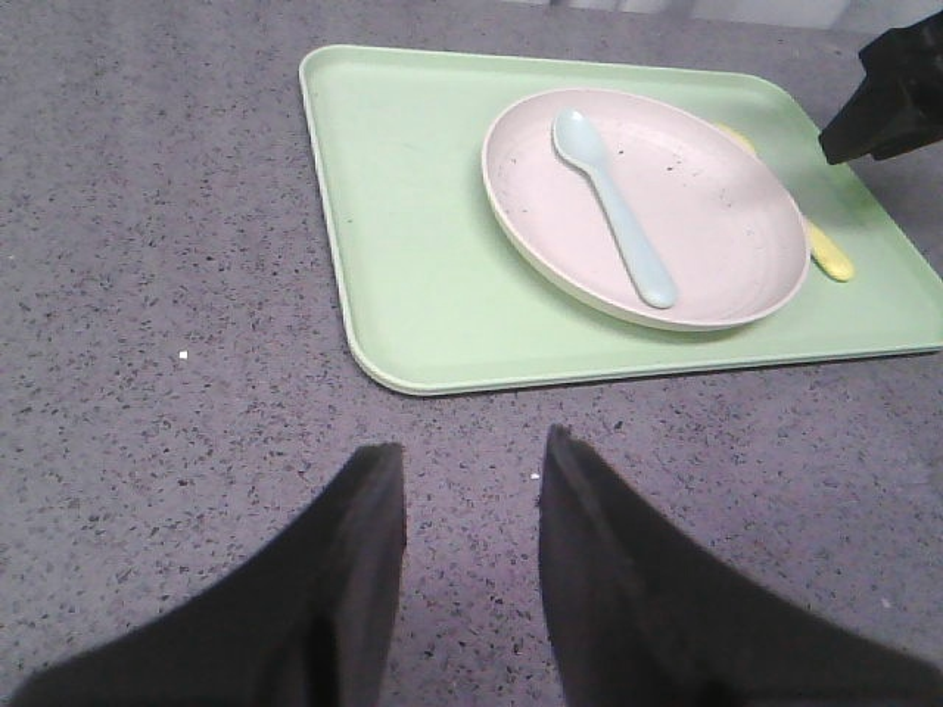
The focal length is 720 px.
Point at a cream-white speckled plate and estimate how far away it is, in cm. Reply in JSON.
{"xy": [644, 206], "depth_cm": 45.0}
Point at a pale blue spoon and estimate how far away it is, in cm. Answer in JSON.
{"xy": [615, 206], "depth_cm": 43.0}
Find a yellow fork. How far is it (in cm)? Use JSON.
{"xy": [828, 258], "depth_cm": 45.6}
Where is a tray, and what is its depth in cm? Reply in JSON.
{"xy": [414, 221], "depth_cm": 40.1}
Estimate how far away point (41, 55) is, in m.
0.418
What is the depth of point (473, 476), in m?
0.312
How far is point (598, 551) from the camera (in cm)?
8.7
